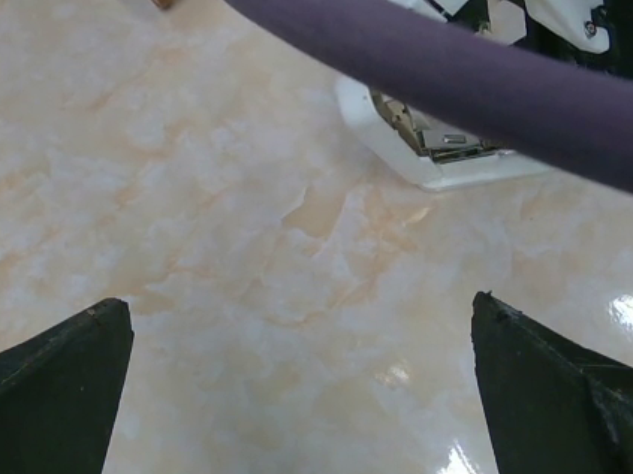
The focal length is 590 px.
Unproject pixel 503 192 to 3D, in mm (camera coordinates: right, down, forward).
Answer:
(108, -26, 343)

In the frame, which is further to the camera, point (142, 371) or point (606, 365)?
point (142, 371)

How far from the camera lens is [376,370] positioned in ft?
1.063

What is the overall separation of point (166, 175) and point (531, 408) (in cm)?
30.2

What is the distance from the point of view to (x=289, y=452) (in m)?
0.317

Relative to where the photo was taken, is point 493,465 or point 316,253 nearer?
point 493,465

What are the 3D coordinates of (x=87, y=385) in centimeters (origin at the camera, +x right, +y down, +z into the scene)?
(-4.8, 3.1, 11.9)

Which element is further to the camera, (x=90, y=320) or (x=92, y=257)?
(x=92, y=257)

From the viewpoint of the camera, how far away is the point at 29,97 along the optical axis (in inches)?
15.68

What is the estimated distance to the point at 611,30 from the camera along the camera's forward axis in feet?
0.626

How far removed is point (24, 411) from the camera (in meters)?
0.092

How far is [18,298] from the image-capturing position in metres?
0.359

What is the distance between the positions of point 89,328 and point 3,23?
0.392 meters

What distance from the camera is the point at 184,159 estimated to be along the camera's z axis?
371mm

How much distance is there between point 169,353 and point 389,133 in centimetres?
18.2

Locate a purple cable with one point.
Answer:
[481,87]

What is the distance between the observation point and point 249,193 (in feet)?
1.181

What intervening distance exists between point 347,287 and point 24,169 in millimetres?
231
